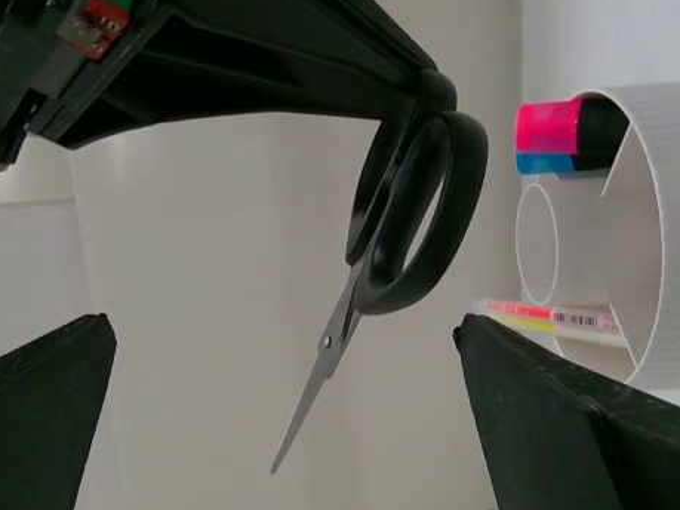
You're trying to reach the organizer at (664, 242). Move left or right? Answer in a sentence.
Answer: To grasp the organizer at (664, 242), the jaws have to slide right.
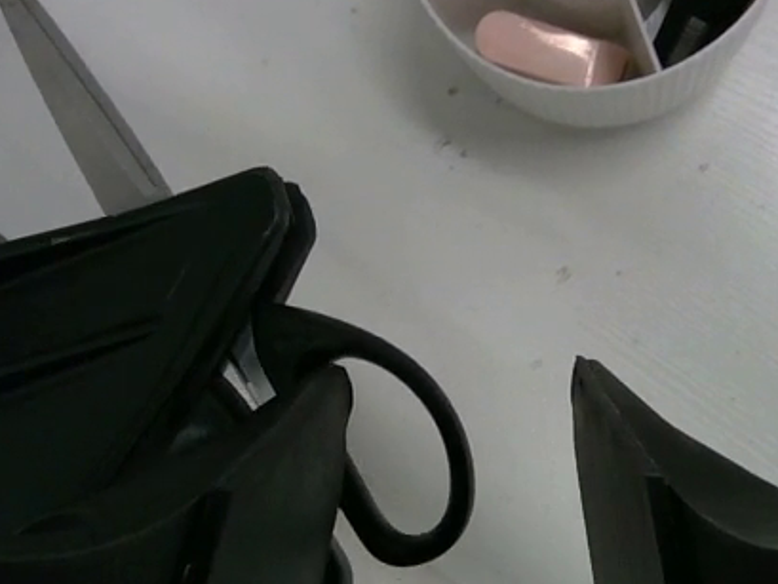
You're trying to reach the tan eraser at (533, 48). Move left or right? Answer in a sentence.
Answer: To grasp the tan eraser at (533, 48), the jaws have to slide right.
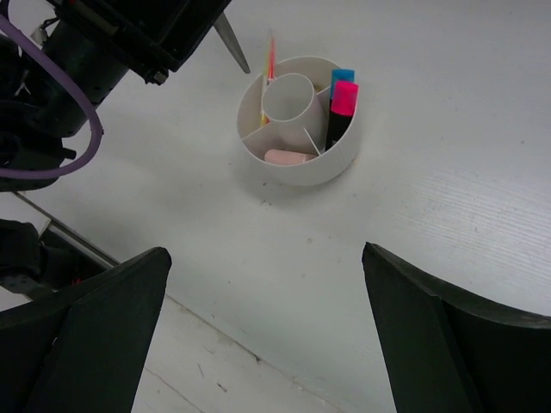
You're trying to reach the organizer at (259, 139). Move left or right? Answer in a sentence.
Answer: To grasp the organizer at (259, 139), the jaws have to slide left.
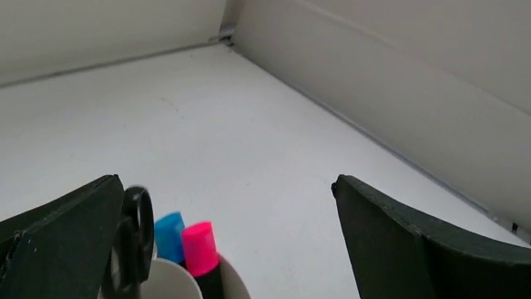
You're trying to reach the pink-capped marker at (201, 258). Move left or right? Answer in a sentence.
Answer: To grasp the pink-capped marker at (201, 258), the jaws have to slide left.
